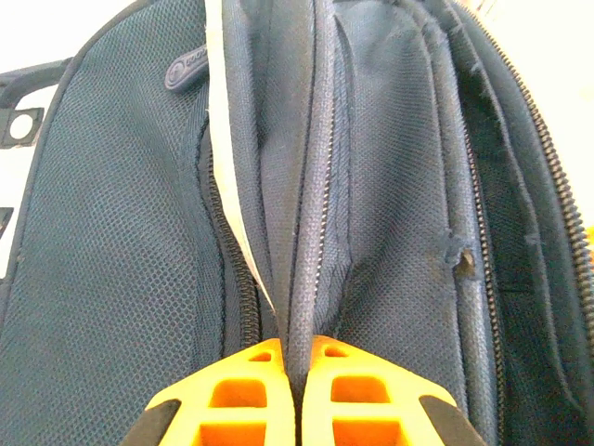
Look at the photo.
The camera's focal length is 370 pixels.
Please report the distance between the lens and pixel [272, 214]. Report lengths in millimetres.
94
Checking: how far is pixel [444, 121] from my camera right now? Report lengths in millimetres.
108
Pixel [447, 276] is how far from pixel [498, 366]? Report lengths in millimetres.
27
What's the range from the camera to pixel [149, 311]? Report lengths in millimetres.
119
I'd like the distance from the camera to pixel [264, 155]. Report lengths in millimetres.
104
